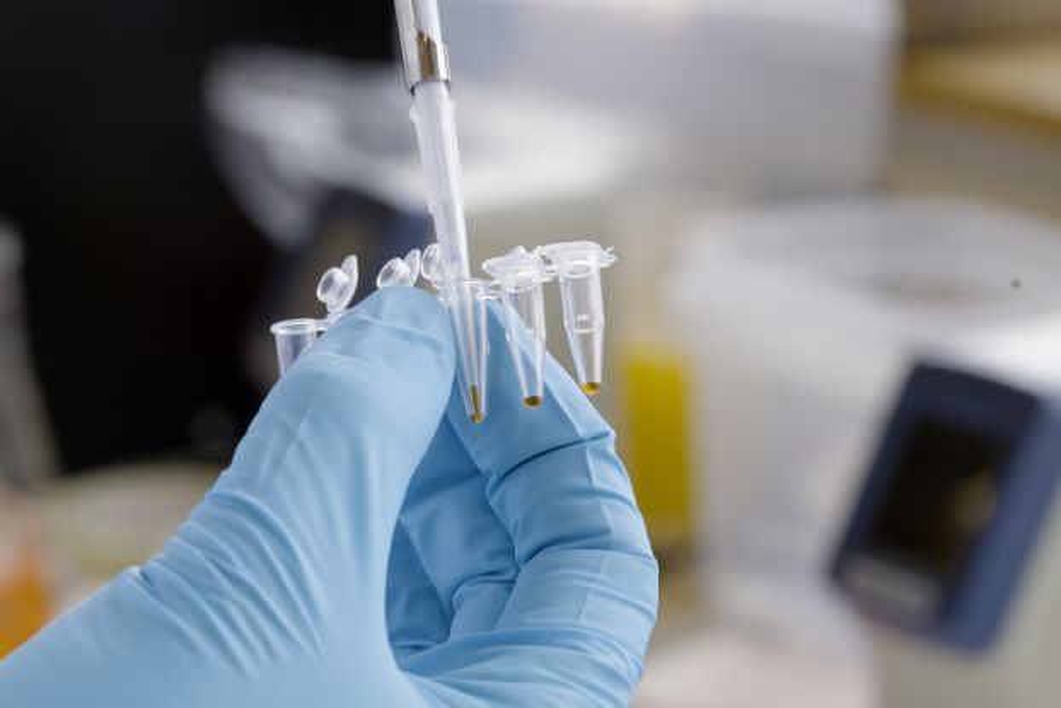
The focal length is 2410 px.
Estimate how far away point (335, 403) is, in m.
0.299
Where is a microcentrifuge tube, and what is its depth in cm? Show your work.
Location: (524, 316)
Endpoints: (516, 248), (534, 406)
Size in the image = √((534 − 516)² + (406 − 248)²) = 159 px
True size ≈ 2.1 cm
Depth = focal length × true size ÷ size in the image = 2410 × 2.1 ÷ 159 = 31.8 cm
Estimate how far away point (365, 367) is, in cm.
30.5
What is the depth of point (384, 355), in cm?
30.6
